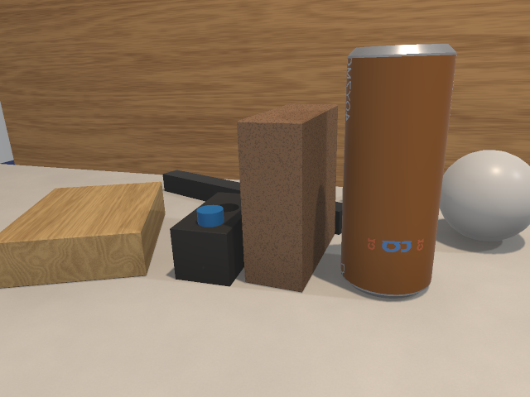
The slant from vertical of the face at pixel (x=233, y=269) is 0°.
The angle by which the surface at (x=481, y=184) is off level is 62°.
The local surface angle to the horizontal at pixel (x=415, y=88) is 90°.
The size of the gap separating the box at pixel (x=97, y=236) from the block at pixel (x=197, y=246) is 2.0 centimetres.
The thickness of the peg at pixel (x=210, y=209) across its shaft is 1.6 centimetres.
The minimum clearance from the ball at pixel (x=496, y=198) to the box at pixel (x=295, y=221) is 7.5 centimetres.
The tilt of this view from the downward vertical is 71°.
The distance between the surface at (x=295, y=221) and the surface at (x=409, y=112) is 8.1 centimetres.
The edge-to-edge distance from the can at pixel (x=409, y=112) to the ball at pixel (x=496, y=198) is 4.4 centimetres.
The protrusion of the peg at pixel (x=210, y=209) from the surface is 0.9 centimetres.
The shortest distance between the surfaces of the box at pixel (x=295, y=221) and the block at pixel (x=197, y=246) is 0.8 centimetres.
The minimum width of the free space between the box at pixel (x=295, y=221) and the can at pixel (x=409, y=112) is 1.6 centimetres.
